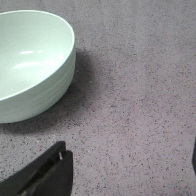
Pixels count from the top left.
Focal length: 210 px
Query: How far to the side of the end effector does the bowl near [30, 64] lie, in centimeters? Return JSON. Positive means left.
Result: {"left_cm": 17.9}
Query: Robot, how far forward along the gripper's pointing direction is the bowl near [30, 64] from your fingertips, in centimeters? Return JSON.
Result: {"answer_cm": 27.9}
